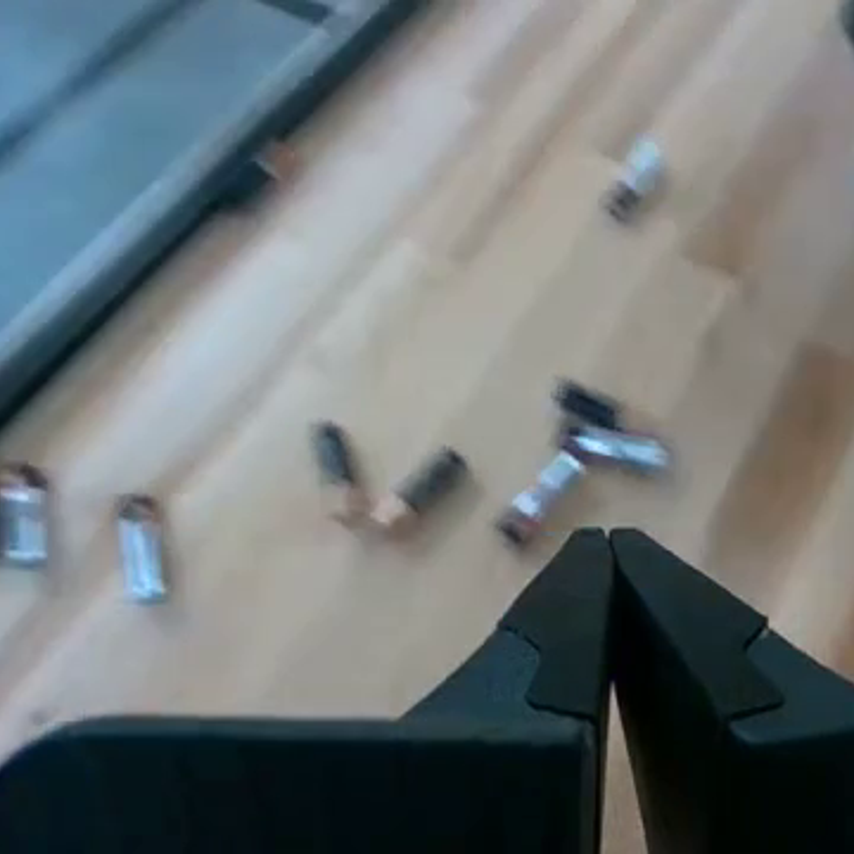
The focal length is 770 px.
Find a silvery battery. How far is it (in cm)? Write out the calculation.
Pixel: (632, 451)
Endpoints: (571, 437), (670, 461)
Span in the image = √((670 − 571)² + (461 − 437)²) = 102 px
Real span ≈ 4.9 cm
Distance from the camera = focal length × real span ÷ span in the image = 770 × 4.9 ÷ 102 = 37.0 cm
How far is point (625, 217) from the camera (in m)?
0.437
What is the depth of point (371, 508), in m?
0.358
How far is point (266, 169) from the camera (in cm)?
43.8
